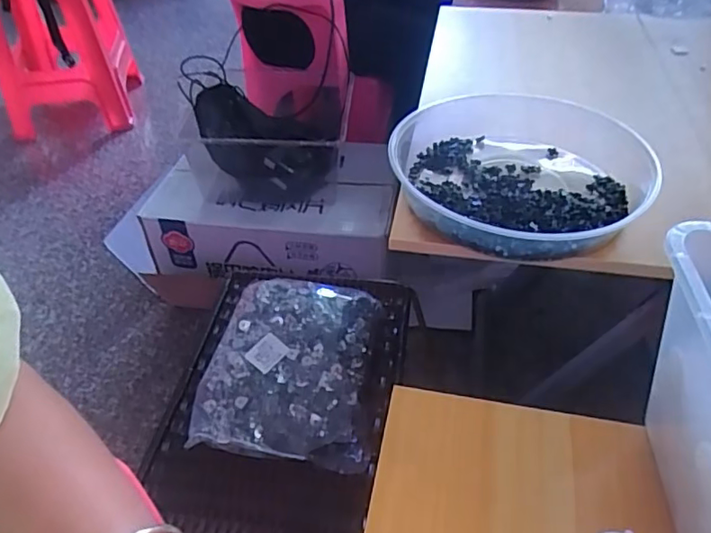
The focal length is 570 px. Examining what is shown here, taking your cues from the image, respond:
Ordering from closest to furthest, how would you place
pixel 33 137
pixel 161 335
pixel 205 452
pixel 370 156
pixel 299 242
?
pixel 205 452 < pixel 299 242 < pixel 161 335 < pixel 370 156 < pixel 33 137

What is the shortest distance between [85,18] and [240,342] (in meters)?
2.247

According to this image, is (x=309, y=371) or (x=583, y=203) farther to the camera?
(x=309, y=371)

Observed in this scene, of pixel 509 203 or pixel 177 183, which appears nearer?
pixel 509 203

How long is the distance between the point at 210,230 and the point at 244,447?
2.015 feet

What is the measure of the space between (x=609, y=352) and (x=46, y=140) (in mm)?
2270

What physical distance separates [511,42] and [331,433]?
0.924 meters

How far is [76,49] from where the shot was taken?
2.331 metres

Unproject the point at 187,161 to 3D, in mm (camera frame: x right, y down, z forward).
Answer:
(-347, -217, 1181)

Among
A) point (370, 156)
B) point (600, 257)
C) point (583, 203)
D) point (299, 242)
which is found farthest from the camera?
point (370, 156)

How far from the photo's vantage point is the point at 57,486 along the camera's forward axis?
0.836 ft

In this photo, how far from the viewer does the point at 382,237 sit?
1007 millimetres

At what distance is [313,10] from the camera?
1.296 meters

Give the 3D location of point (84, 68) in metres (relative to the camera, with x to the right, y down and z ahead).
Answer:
(-1.078, -0.785, 2.272)

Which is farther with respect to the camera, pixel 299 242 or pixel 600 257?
pixel 299 242

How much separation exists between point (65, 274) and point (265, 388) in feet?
3.384

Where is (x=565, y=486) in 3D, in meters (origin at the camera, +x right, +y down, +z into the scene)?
(0.135, 0.141, 0.366)

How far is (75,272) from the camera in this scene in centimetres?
141.4

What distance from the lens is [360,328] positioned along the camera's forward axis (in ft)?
2.135

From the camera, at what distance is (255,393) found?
59.4 cm

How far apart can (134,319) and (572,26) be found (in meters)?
1.066

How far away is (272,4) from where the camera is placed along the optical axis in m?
1.410

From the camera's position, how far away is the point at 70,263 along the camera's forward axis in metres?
1.447
